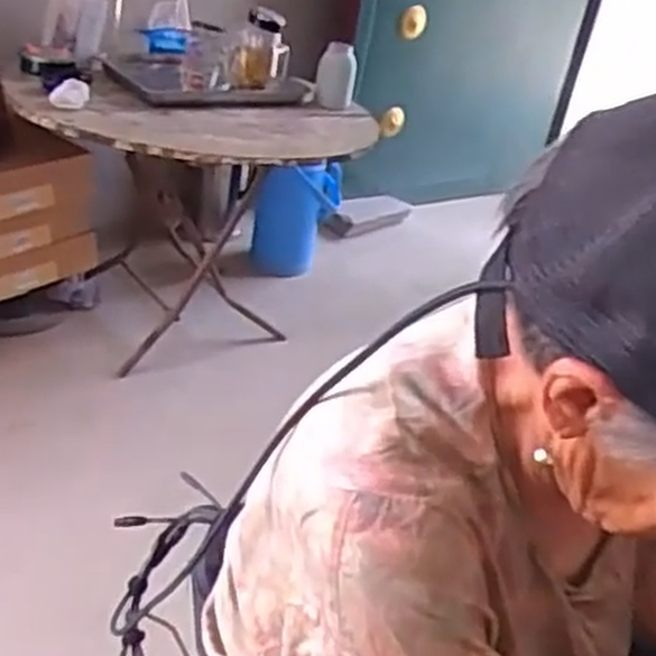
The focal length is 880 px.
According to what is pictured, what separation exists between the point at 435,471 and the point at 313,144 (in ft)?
3.75

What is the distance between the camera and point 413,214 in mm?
2550

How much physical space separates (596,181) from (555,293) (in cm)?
5.2

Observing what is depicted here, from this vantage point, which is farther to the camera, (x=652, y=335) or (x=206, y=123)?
(x=206, y=123)

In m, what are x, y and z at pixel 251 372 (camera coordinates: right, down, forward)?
(-0.151, 0.088, 1.718)

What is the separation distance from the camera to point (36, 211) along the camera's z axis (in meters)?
1.63

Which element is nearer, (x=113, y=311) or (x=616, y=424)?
(x=616, y=424)

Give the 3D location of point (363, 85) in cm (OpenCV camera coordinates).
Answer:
(10.2, -69.3, 249.1)

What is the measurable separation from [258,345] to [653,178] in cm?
149.8

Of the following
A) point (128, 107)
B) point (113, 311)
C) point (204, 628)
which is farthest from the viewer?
point (113, 311)

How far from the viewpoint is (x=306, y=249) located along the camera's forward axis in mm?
2100

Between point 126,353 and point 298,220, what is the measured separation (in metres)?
0.58

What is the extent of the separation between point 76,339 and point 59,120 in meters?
0.50

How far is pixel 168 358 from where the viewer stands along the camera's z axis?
5.725 feet

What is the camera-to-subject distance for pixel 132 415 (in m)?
1.61

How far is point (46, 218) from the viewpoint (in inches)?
65.22

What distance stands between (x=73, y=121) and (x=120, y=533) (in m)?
0.69

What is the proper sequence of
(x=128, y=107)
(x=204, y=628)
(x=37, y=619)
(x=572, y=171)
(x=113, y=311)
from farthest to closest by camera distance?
1. (x=113, y=311)
2. (x=128, y=107)
3. (x=37, y=619)
4. (x=204, y=628)
5. (x=572, y=171)

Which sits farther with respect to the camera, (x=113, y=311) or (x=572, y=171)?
(x=113, y=311)

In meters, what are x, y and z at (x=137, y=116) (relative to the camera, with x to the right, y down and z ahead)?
(-0.337, -0.375, 1.510)

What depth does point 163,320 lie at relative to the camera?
1786 mm

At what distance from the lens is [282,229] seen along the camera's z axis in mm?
2078

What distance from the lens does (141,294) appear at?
6.482 feet
